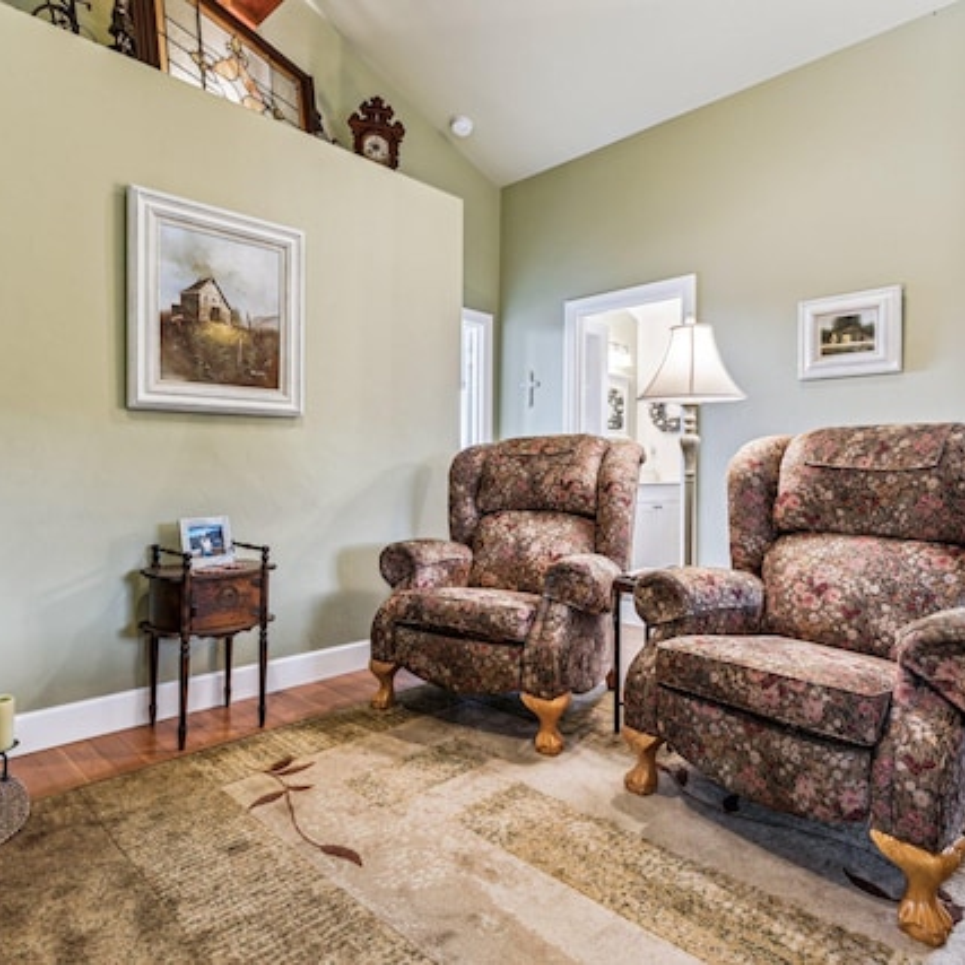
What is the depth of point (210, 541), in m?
2.623
